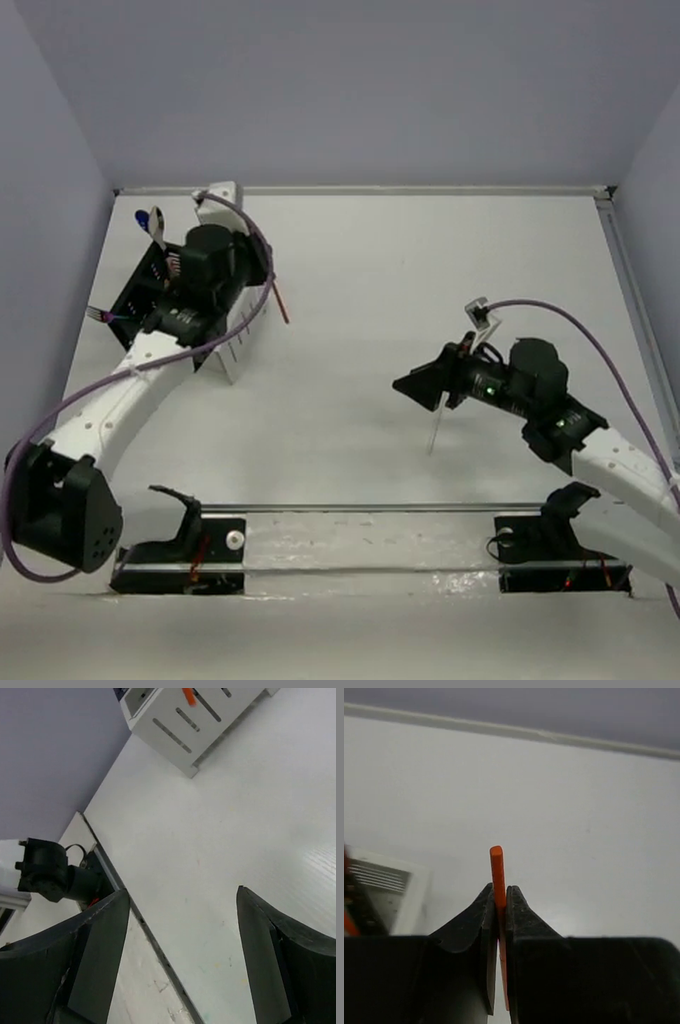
> Q: how far are the fingertips from the white box at 177,723?
approx. 30.8cm
